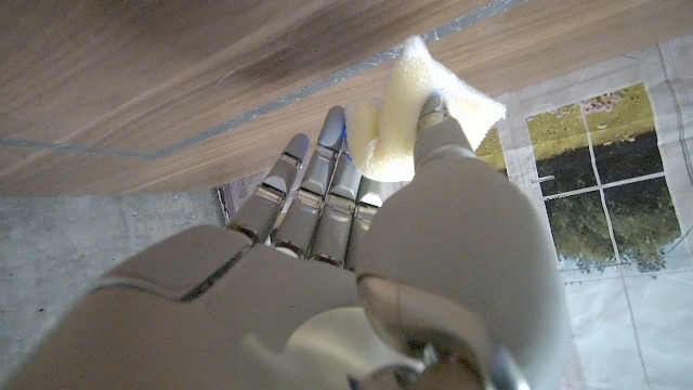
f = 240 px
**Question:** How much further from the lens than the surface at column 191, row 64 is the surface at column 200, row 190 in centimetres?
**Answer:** 42.6 cm

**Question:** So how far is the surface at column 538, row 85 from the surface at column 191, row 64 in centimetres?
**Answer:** 47.9 cm

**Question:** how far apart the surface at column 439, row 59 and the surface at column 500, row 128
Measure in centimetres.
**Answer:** 24.6 cm

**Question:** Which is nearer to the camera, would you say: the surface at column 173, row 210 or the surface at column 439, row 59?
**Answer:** the surface at column 439, row 59

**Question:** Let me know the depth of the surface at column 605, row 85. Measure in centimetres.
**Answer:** 36.3 cm

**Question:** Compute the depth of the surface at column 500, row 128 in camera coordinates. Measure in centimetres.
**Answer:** 41.2 cm

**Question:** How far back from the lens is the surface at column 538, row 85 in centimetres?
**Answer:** 39.0 cm

